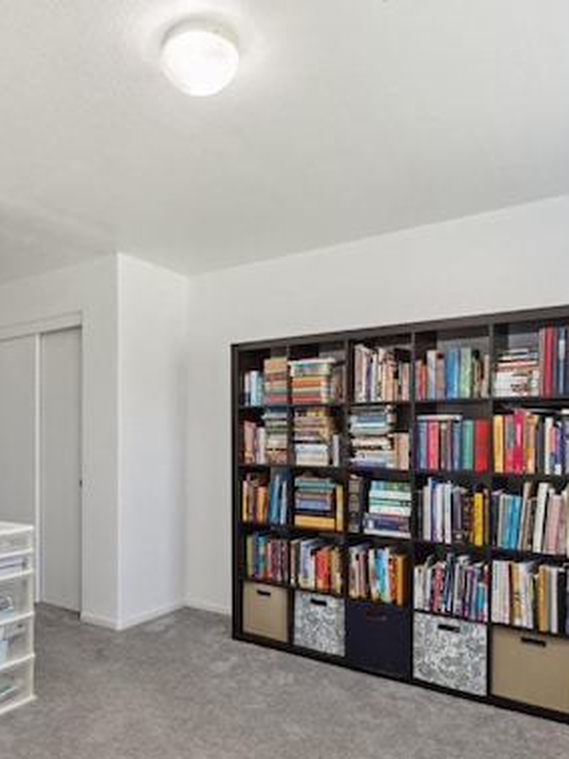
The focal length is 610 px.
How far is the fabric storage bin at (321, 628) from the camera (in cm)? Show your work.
Endpoints: (319, 594), (319, 653)
Physical size ≈ 33.0 cm
Apparent size = 653 - 594 = 59 px
Depth = focal length × physical size / apparent size = 610 × 33.0 / 59 = 341.2 cm
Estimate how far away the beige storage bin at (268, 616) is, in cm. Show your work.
Endpoints: (265, 584), (265, 640)
Physical size ≈ 33.4 cm
Apparent size = 640 - 584 = 56 px
Depth = focal length × physical size / apparent size = 610 × 33.4 / 56 = 363.8 cm
